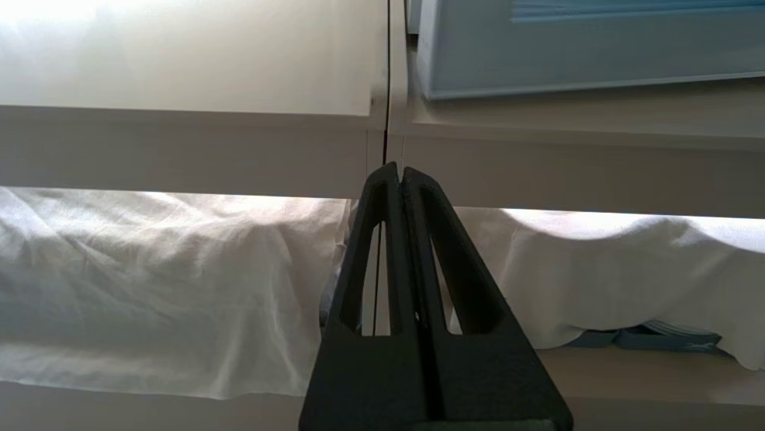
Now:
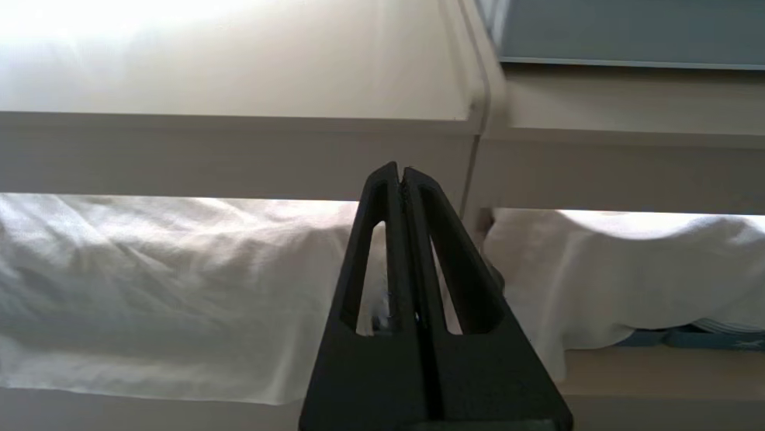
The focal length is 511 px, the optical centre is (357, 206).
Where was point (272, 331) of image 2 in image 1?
[219, 326]
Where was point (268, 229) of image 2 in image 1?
[214, 224]
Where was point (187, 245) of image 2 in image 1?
[134, 239]
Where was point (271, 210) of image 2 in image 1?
[219, 205]
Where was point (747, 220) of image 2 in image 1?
[690, 221]
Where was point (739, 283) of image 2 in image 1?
[683, 285]
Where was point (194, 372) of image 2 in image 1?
[141, 365]
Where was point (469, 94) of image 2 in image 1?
[371, 89]
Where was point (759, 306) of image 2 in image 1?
[705, 308]
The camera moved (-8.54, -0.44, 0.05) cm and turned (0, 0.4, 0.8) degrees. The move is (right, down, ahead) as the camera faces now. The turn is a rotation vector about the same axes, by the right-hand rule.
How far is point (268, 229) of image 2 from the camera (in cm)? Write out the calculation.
Same point in image 1: (214, 224)
Lens distortion: small
Corrected for the turn = (214, 224) rotated by (0, -0.4, -0.8) degrees = (210, 226)
Shift in x = 210 - 268 = -58 px
Pixels from centre = 210 - 357 = -147 px
Depth = (focal length × move right - pixels from centre × move ahead) / shift = (511 × (-8.54) - (-147) × 0.05) / (-58) = (-4363.94 - (-7.35)) / (-58) = -4356.59 / (-58) = 75.1 cm
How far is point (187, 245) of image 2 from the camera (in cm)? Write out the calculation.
Same point in image 1: (134, 239)
Lens distortion: small
Corrected for the turn = (134, 239) rotated by (0, -0.4, -0.8) degrees = (130, 242)
Shift in x = 130 - 187 = -57 px
Pixels from centre = 130 - 357 = -227 px
Depth = (focal length × move right - pixels from centre × move ahead) / shift = (511 × (-8.54) - (-227) × 0.05) / (-57) = (-4363.94 - (-11.35)) / (-57) = -4352.59 / (-57) = 76.4 cm
